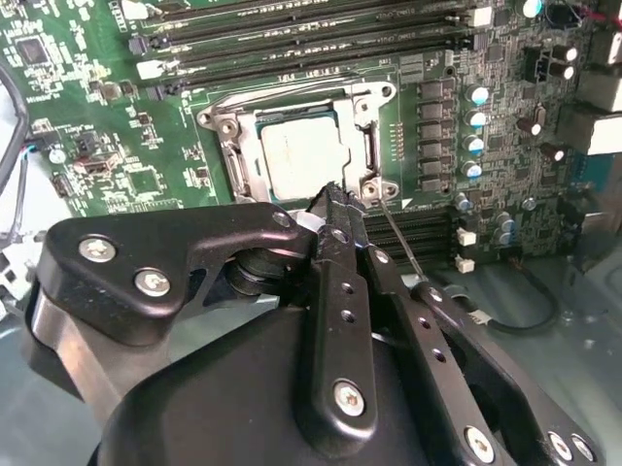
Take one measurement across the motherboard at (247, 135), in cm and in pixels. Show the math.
Actual size ≈ 28.4 cm
Edge pixels: (31, 135), (595, 135)
Size in pixels = 595 - 31 = 564 px
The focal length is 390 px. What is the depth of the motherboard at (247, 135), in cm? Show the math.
Depth = focal length * actual size / size in pixels = 390 * 28.4 / 564 = 19.6 cm
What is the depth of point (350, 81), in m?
0.191
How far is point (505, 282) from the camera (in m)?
0.235
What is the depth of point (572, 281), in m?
0.205
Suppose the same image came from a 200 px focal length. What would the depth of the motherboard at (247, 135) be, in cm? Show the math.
Depth = focal length * actual size / size in pixels = 200 * 28.4 / 564 = 10.1 cm
